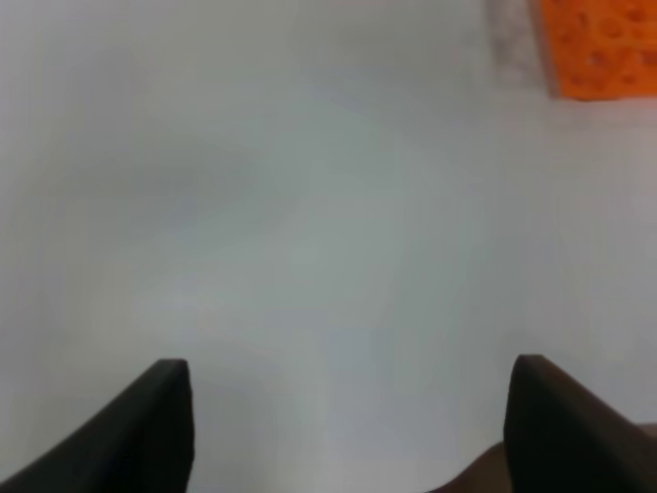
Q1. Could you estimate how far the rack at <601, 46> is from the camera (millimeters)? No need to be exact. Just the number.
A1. 385

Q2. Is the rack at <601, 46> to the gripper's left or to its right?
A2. right

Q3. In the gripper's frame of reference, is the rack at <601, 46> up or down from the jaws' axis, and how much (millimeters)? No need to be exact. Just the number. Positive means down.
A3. -40

